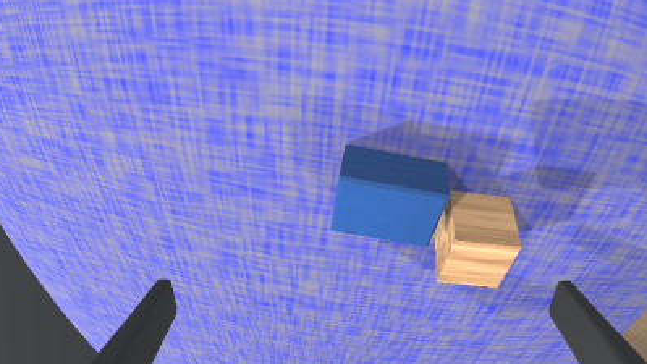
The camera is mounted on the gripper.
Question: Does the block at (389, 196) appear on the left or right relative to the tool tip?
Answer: Right

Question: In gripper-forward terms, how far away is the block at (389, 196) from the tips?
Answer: Approx. 61 mm

